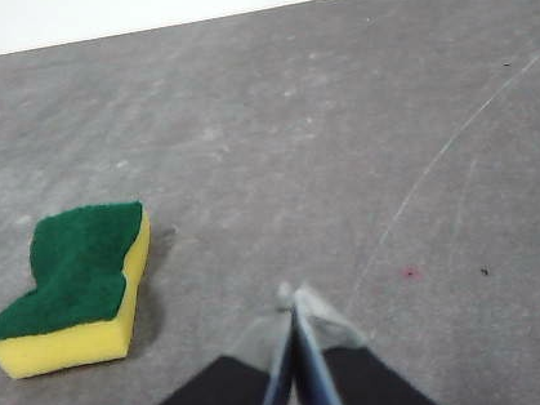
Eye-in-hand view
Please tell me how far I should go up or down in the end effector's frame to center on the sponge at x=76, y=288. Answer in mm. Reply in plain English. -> You'd move 83 mm down.
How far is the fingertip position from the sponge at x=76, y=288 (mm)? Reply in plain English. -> About 202 mm straight-line.
